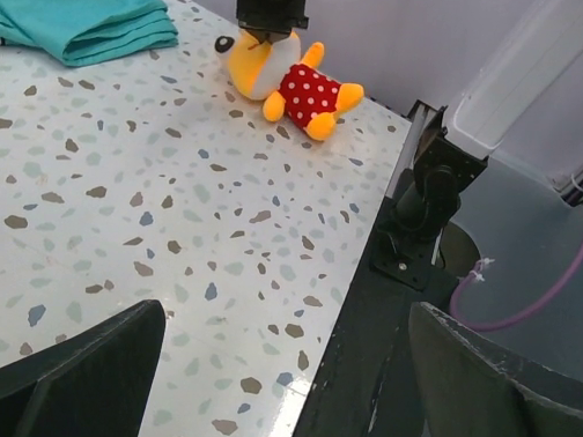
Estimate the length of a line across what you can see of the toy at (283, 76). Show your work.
True size ≈ 11.4 cm
Opposite edges: (261, 99), (317, 43)
Apparent size = sqrt((317 - 261)^2 + (99 - 43)^2) = 79 px
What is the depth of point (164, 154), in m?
0.52
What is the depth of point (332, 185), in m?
0.58
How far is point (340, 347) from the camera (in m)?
0.44
